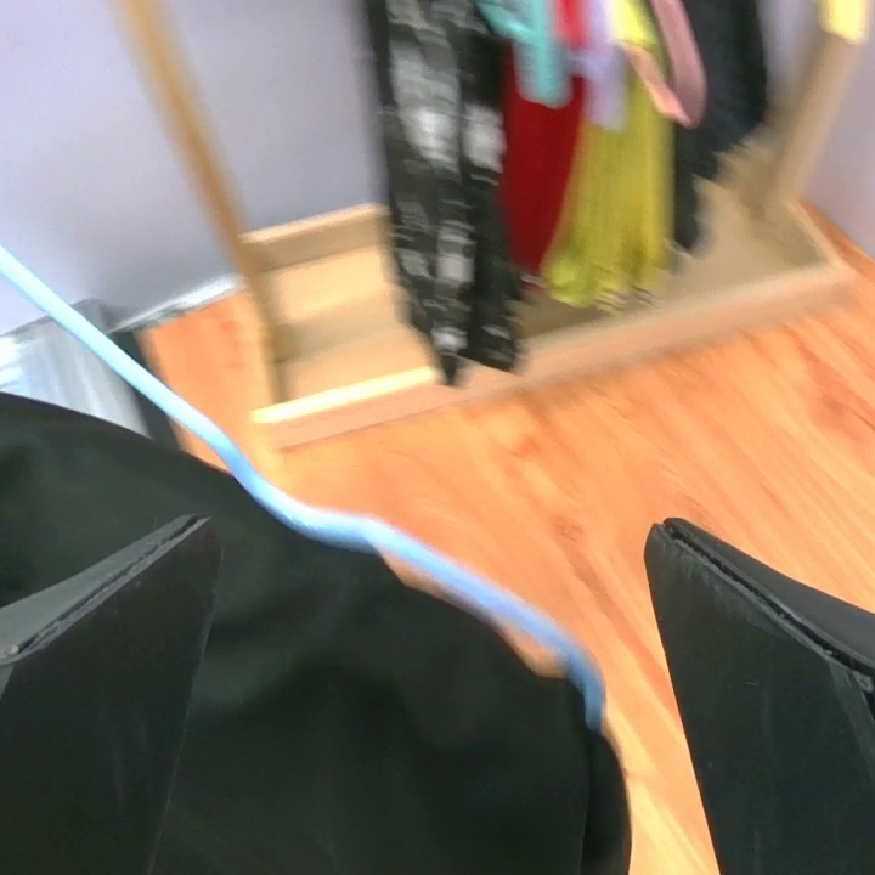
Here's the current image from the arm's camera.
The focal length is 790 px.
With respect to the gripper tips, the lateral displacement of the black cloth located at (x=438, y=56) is 0.4 centimetres to the right.
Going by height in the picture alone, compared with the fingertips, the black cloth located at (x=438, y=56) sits higher.
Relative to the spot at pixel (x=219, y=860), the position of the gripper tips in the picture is higher.
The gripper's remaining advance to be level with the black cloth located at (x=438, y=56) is 40.8 centimetres.
